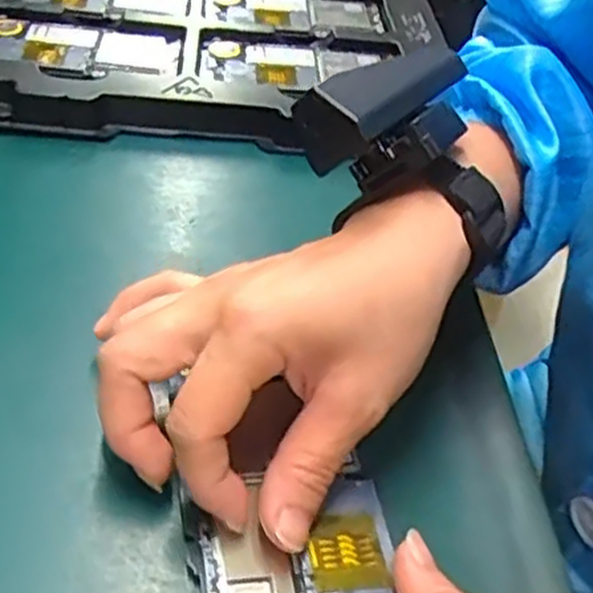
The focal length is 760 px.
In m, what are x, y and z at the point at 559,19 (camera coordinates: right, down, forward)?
(0.105, -0.112, 0.314)

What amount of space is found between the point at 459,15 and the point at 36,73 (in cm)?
90.7

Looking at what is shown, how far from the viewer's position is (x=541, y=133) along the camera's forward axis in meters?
0.313

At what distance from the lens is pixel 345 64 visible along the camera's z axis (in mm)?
501

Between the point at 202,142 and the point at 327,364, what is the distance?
219 mm

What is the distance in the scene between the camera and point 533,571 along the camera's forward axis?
0.874 feet

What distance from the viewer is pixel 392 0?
570 mm

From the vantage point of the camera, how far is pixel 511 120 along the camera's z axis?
1.016 feet

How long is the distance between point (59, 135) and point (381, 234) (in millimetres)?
227

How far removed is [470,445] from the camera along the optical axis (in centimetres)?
30.0

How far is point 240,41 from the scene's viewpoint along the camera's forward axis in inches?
19.69

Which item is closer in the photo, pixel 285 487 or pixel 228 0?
pixel 285 487

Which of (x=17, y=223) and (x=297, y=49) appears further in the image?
(x=297, y=49)

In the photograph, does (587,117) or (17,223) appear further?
(17,223)

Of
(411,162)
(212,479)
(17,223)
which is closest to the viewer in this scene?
(212,479)

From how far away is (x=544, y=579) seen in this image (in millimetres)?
264

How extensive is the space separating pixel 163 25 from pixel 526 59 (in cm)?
27.4

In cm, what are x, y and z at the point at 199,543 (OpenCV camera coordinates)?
(-3.2, 8.0, 25.4)

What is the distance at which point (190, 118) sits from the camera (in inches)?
16.81

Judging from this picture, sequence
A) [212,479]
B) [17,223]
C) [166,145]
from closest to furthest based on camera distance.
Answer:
[212,479] → [17,223] → [166,145]

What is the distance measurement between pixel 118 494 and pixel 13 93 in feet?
0.799

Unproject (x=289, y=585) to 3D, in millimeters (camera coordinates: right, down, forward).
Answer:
(-3, 91, 249)

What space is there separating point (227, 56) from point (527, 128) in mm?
239
